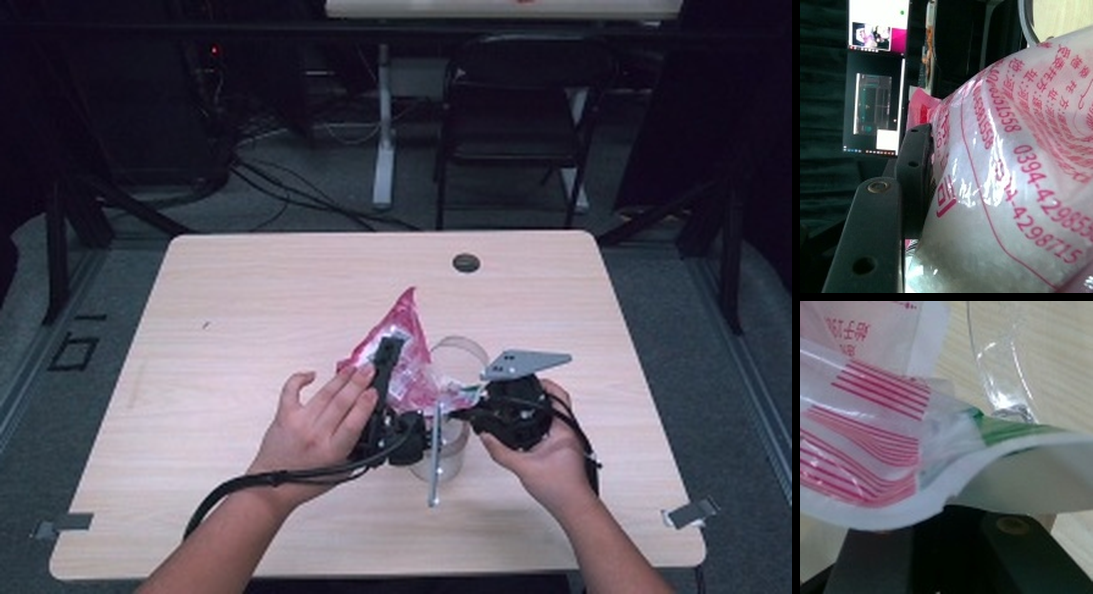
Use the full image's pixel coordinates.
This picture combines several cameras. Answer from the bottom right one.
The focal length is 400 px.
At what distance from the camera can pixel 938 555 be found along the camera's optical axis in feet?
0.273

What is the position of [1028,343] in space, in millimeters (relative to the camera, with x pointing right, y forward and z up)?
(57, 290, 74)

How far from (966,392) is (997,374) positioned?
0.088ft

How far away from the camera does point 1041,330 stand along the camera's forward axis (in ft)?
0.973

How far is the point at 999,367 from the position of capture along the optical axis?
0.279m

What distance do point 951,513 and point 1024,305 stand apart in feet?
0.876

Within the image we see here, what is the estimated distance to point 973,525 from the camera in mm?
84

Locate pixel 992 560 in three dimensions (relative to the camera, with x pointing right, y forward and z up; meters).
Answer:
(0.008, 0.072, -0.020)

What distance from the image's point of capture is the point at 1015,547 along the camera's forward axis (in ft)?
0.234

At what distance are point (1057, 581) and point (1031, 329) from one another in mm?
263

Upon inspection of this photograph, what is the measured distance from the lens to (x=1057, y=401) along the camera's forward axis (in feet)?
0.856

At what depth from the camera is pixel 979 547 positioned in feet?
0.258

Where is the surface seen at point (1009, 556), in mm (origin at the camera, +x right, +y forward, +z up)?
(10, 69, -18)

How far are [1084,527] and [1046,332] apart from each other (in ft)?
0.483

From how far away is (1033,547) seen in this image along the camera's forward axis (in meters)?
0.072

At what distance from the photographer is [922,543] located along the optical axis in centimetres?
8.2
